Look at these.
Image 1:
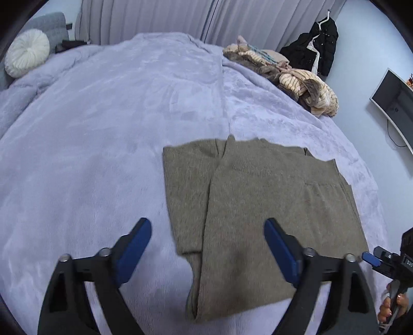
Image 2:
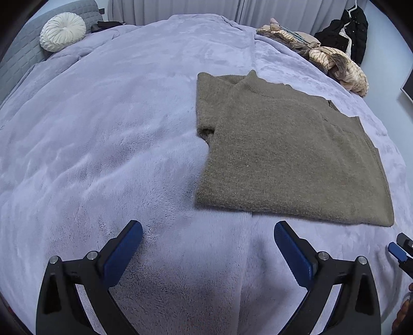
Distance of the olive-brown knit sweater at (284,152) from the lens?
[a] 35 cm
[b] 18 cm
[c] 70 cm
b
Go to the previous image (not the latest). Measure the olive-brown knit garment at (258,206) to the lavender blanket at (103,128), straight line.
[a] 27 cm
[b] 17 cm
a
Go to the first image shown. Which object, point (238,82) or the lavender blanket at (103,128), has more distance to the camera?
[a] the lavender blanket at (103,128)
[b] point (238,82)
b
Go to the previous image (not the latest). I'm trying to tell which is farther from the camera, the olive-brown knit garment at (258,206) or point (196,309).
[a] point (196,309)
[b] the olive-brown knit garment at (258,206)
b
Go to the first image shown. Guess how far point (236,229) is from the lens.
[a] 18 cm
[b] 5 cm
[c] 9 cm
a
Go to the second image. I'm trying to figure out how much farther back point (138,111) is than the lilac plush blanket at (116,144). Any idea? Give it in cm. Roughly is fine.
3 cm.
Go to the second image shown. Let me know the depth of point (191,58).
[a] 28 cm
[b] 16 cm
a
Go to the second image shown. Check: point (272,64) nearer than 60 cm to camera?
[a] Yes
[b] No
a
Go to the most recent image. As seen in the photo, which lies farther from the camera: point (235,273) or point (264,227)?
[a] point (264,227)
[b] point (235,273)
a
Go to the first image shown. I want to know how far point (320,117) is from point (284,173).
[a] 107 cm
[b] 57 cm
b
